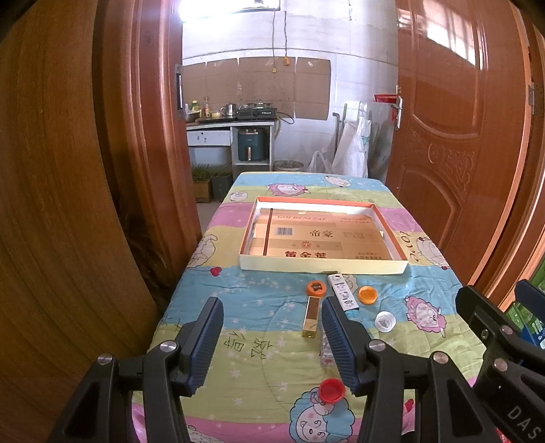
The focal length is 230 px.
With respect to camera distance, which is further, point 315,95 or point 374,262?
point 315,95

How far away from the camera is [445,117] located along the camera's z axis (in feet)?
2.025

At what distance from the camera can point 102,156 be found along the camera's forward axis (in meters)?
0.251

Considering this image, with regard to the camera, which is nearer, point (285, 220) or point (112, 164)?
point (112, 164)

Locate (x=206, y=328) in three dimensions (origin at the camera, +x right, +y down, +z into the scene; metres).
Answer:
(-0.029, 0.045, 0.087)

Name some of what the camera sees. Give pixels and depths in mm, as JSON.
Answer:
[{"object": "shallow box", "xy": [324, 240], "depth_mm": 448}]

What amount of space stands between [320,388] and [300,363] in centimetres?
4.4

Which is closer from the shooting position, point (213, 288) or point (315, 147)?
point (213, 288)

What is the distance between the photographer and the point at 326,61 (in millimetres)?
1784

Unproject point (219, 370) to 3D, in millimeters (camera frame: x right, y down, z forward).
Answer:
(-64, 175, 221)

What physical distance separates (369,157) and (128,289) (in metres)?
1.910

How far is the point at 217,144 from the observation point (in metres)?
1.784

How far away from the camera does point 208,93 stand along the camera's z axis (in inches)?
79.07

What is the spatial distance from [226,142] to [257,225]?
1.490 m

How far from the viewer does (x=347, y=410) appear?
173 mm

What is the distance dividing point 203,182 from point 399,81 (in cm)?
173.2

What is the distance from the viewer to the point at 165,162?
1.052 feet

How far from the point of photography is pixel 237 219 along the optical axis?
0.523 m
